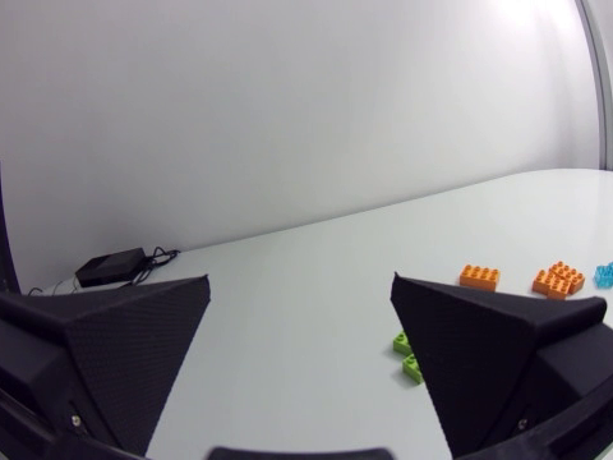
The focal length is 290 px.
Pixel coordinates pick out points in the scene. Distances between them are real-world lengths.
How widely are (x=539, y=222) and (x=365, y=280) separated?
0.422 metres

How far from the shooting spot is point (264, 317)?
0.466m

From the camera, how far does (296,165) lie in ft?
2.551

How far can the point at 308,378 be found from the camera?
0.326m

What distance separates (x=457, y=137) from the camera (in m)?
0.777

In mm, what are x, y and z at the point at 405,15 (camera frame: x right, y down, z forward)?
(294, -609, 634)

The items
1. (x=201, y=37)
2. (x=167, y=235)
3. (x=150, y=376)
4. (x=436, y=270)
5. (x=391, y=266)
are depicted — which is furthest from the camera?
(x=167, y=235)

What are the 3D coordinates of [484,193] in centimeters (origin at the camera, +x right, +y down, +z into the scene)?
(51.6, -9.6, 72.1)

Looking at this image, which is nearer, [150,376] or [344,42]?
[150,376]

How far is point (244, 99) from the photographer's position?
0.698 meters

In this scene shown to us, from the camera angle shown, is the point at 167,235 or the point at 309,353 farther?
the point at 167,235

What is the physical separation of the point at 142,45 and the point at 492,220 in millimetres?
1028

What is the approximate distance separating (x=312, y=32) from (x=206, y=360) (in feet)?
2.569

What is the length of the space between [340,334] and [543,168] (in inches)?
41.37

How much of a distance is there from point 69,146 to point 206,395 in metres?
0.878

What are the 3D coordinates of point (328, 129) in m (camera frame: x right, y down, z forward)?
(0.061, -0.269, 0.747)

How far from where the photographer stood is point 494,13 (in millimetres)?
617

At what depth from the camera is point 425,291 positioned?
8.7 cm

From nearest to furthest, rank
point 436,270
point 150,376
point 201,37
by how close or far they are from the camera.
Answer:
point 150,376
point 436,270
point 201,37

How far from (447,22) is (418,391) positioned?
0.938 meters

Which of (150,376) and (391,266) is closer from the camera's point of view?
(150,376)

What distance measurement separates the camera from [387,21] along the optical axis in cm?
64.0

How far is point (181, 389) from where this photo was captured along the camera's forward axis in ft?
1.090
